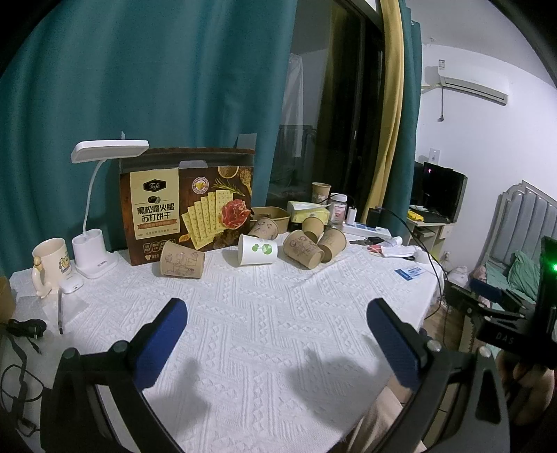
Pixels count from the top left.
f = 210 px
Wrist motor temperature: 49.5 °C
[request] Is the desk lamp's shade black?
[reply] No, it's white.
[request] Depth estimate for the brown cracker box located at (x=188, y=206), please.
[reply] 18.1 inches.
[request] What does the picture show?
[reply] A white-covered table in a room holds several paper cups lying on their sides, a box, a lamp and a mug, with open black gripper fingers in the foreground.
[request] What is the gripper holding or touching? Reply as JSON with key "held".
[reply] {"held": null}
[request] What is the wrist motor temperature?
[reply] 49.5 °C
